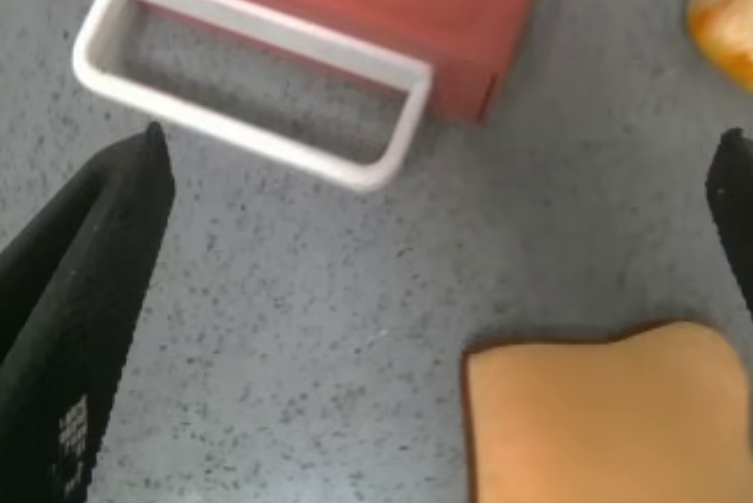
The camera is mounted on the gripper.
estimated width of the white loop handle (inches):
2
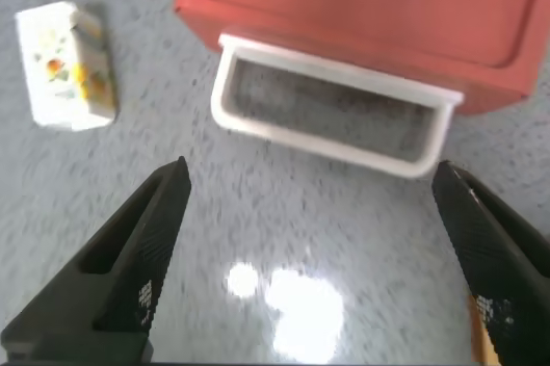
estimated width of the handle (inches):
2
